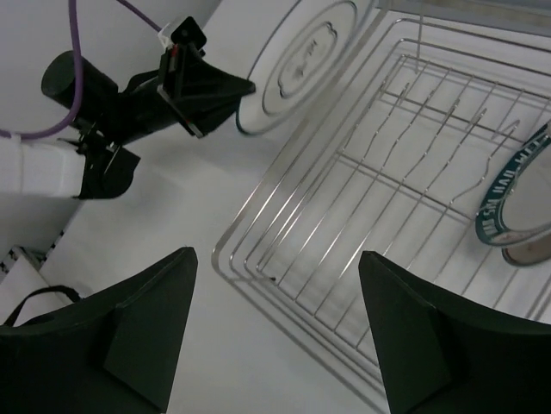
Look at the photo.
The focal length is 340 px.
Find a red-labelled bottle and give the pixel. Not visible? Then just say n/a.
n/a
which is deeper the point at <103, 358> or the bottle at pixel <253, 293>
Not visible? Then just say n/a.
n/a
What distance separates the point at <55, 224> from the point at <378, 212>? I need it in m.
About 0.698 m.
